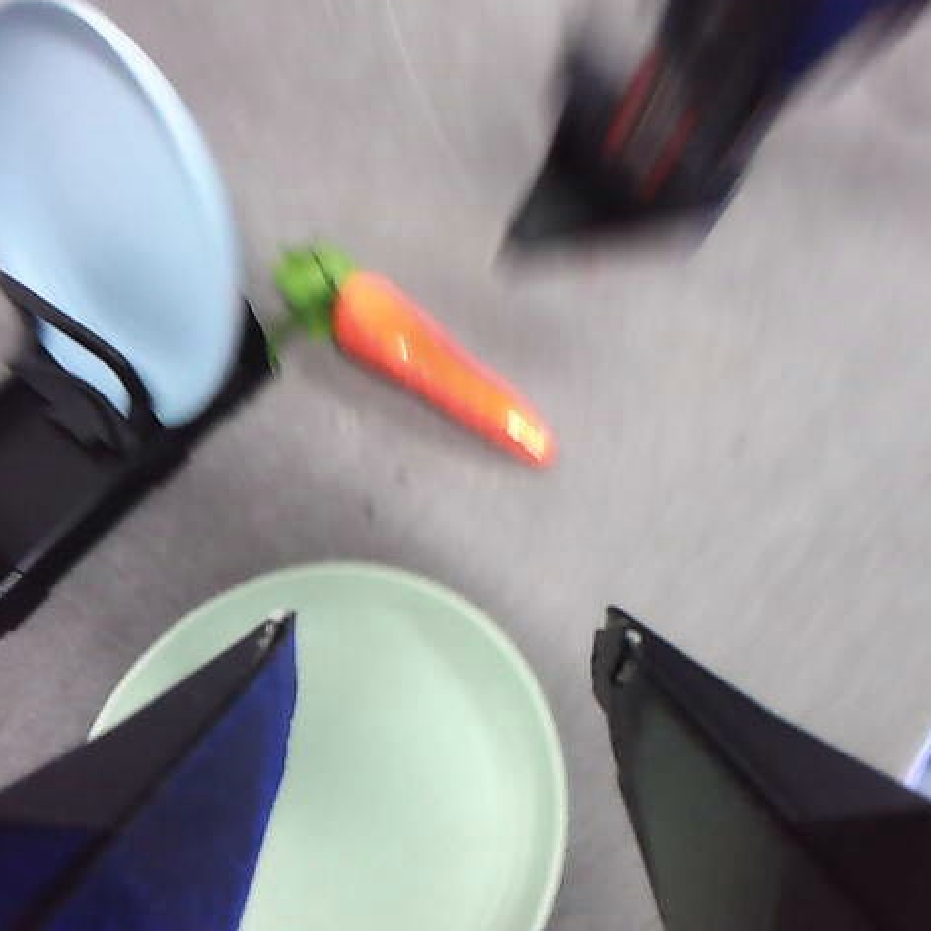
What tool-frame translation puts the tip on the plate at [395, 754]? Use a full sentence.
The gripper-frame move from the fingertips to the plate at [395, 754] is 23 millimeters to the left, 177 millimeters down and 204 millimeters forward.
